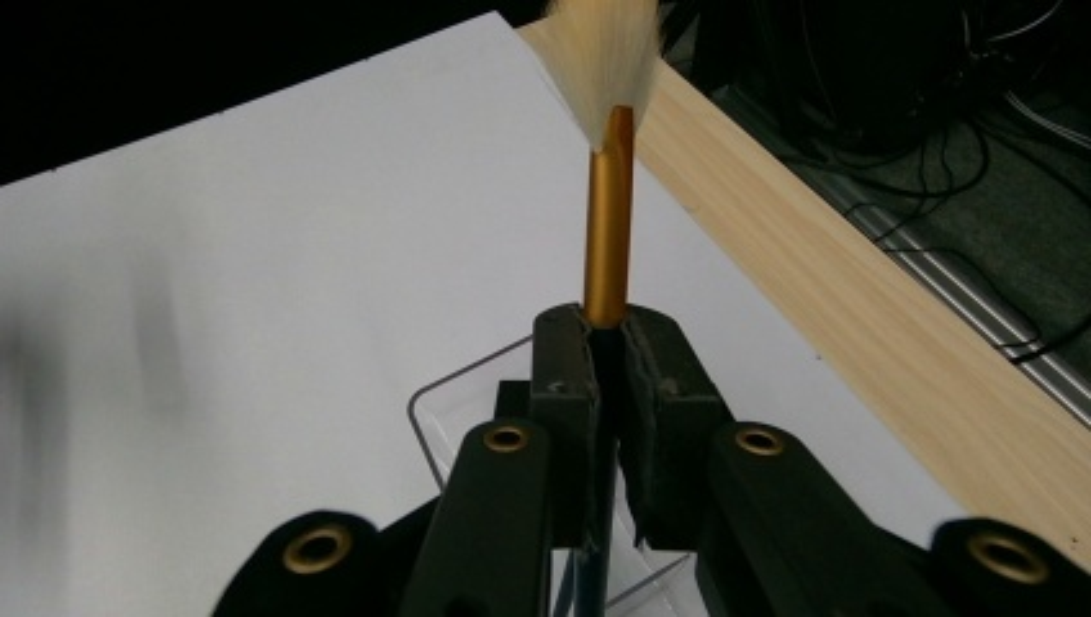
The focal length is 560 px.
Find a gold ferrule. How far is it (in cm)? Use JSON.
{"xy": [611, 160], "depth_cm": 9.2}
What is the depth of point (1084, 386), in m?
1.10
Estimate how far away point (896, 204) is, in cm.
137.0
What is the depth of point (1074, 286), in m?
1.22
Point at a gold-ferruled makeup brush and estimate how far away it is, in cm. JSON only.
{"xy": [600, 50], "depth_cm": 8.8}
